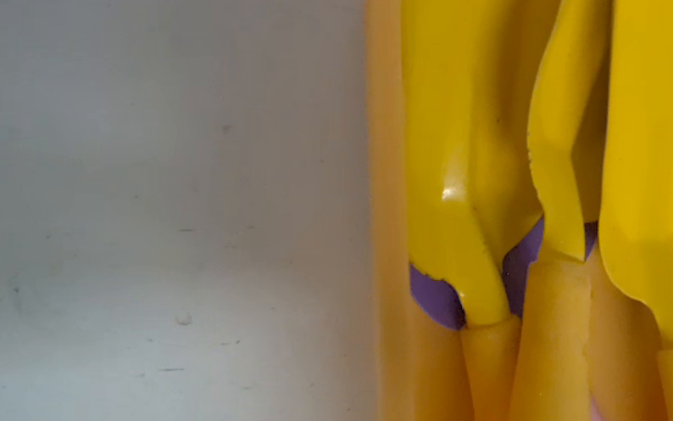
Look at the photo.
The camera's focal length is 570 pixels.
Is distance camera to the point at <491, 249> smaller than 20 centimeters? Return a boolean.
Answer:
true
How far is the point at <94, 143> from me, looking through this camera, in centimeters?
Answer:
It's 16.0 centimeters away.
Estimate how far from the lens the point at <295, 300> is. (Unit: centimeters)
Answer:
Approximately 16.5 centimeters.
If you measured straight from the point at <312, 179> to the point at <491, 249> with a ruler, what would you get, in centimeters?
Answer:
The distance is about 5.2 centimeters.
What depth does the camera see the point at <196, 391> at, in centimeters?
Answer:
16.1 centimeters or so.
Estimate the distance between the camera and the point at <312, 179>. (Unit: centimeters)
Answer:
The point at <312, 179> sits about 16.6 centimeters away.
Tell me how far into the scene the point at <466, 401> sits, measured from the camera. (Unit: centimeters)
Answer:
It's about 16.2 centimeters away.
